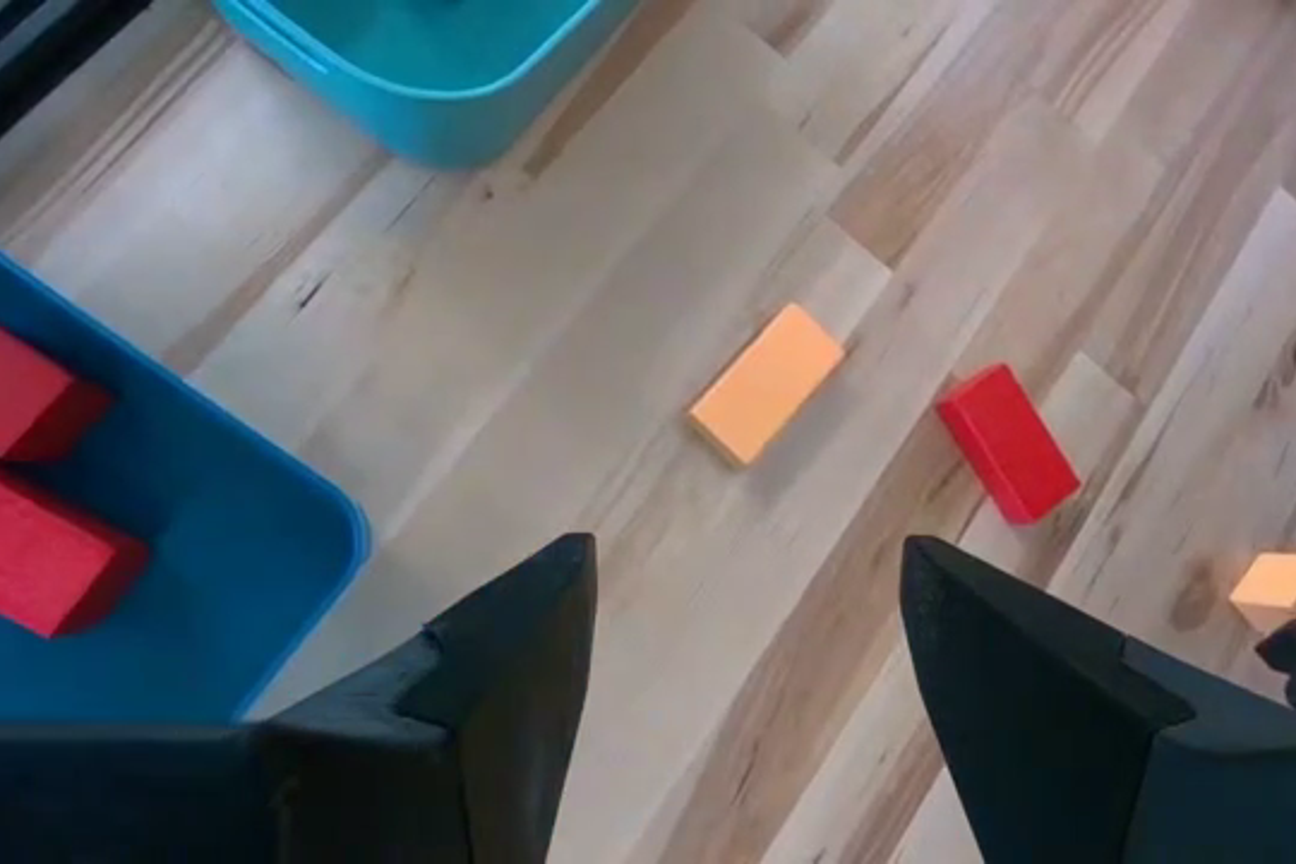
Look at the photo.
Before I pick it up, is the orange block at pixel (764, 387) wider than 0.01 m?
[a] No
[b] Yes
b
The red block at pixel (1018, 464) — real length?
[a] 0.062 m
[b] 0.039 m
a
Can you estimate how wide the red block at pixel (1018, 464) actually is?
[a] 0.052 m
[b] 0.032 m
b
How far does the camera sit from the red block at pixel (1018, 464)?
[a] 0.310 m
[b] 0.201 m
a
